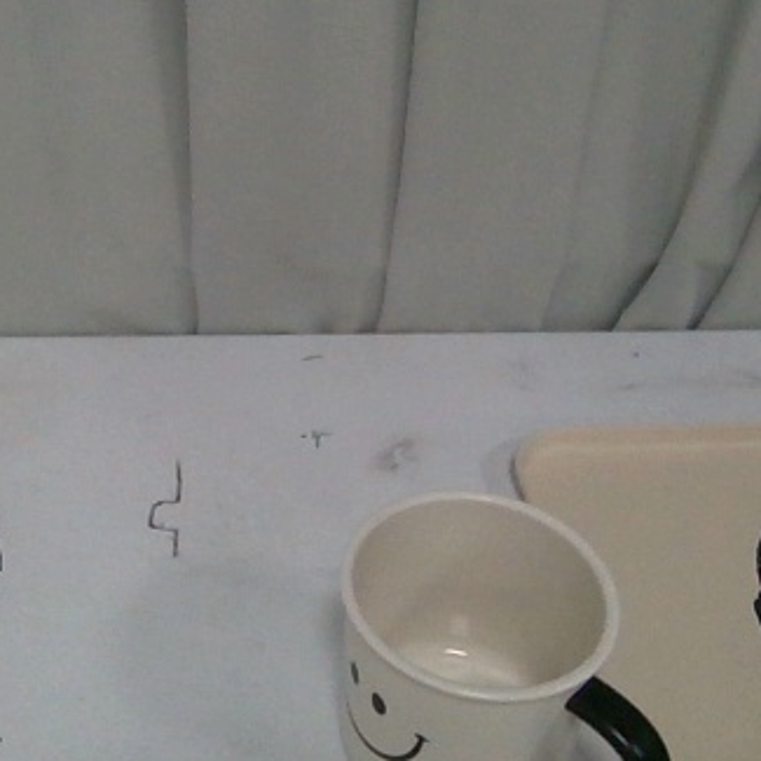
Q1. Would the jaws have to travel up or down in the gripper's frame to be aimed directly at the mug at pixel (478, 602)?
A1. down

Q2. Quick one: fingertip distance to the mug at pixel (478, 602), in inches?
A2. 12.5

